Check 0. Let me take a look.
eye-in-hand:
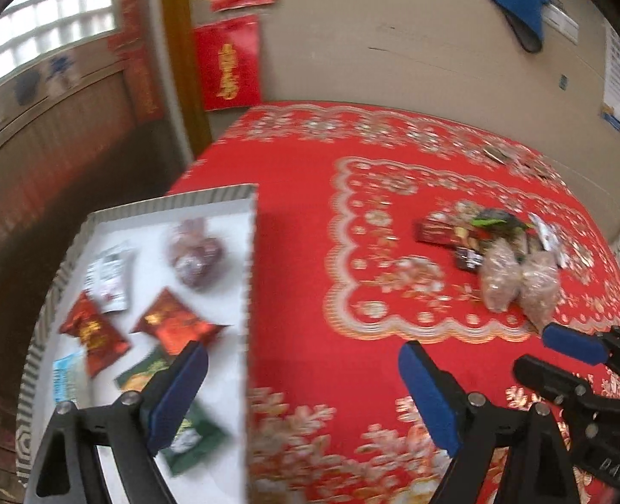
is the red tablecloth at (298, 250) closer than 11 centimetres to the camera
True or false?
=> false
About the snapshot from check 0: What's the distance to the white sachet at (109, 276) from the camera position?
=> ~20.2 centimetres
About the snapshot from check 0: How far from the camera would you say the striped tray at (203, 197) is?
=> ~25.6 centimetres
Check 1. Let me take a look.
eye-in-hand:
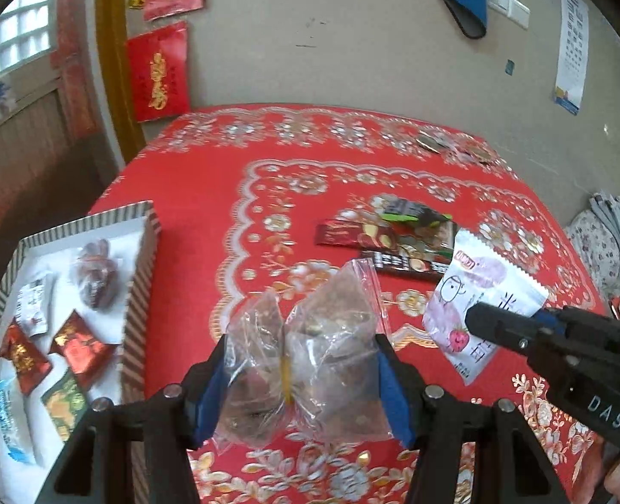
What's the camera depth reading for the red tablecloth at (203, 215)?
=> ~27.2 centimetres
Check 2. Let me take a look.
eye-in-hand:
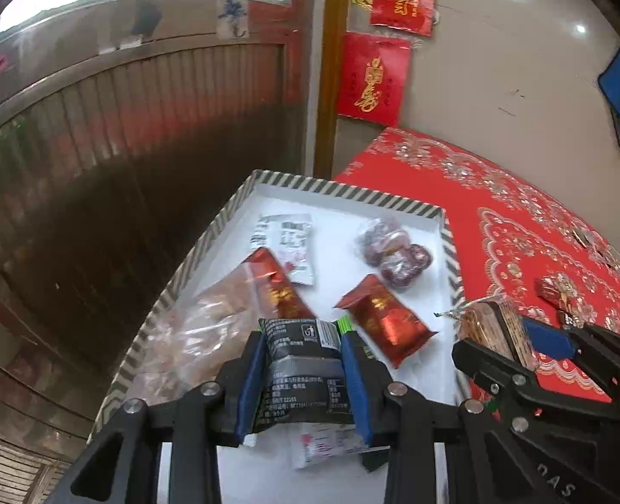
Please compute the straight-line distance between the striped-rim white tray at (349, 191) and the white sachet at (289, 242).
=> ~9.8 centimetres
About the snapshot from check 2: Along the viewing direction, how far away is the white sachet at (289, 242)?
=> ~23.6 centimetres
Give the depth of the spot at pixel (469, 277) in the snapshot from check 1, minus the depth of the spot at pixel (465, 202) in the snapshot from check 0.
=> -18.3 centimetres
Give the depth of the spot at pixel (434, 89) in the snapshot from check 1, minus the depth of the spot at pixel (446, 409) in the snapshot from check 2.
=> 47.1 centimetres
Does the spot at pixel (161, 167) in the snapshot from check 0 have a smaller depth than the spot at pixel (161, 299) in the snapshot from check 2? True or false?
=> false
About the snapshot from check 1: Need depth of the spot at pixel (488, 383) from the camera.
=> ~16.6 centimetres
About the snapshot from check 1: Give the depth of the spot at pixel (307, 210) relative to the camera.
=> ~28.9 centimetres
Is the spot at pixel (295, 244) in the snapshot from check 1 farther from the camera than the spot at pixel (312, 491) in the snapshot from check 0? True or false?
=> true
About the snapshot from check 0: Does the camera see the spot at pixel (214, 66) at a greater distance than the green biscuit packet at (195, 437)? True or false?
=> true
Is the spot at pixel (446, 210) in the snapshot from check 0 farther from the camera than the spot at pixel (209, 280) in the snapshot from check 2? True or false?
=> true
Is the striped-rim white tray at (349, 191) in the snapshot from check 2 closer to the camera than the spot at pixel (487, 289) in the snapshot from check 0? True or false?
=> false
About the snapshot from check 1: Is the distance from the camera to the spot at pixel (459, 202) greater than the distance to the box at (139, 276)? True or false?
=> true
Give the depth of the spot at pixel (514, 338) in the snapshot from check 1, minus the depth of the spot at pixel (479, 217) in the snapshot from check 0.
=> -17.5 centimetres
